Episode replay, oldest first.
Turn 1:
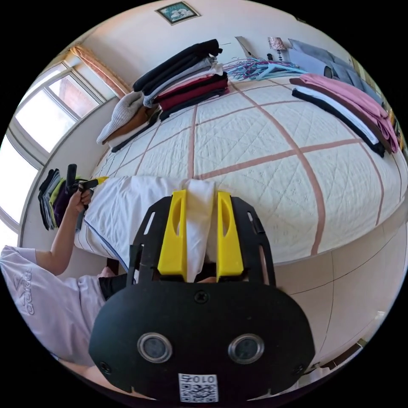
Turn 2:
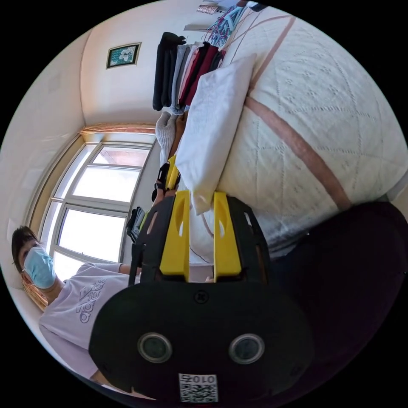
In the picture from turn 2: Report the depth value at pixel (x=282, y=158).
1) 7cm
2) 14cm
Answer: 1
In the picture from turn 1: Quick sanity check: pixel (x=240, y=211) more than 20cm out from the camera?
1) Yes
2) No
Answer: 2
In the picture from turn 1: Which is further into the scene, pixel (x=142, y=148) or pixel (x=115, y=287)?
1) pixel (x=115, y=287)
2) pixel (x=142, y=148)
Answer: 2
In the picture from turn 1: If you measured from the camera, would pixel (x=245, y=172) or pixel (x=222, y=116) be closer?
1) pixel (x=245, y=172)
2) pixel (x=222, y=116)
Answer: 1
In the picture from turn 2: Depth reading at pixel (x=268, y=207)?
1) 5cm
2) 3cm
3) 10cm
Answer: 3
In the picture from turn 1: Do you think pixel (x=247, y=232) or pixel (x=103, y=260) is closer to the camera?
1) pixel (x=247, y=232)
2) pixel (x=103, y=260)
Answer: 1
